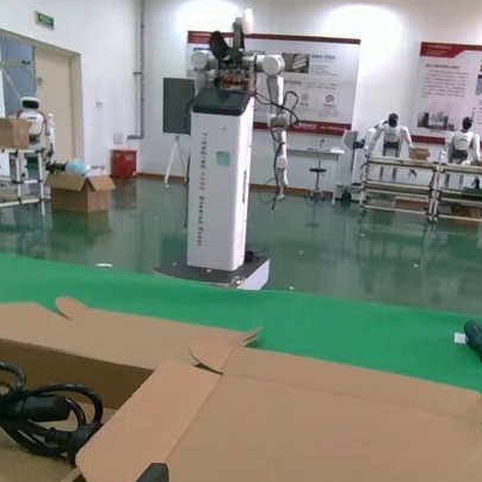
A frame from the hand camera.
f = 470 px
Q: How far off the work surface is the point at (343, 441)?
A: Approximately 5.1 cm.
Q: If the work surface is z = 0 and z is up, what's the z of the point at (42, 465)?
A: Approximately 0.0 cm.
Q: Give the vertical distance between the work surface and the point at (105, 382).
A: Approximately 2.7 cm.
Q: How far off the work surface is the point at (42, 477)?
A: Approximately 0.0 cm.
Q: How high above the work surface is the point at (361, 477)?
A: Approximately 4.7 cm.
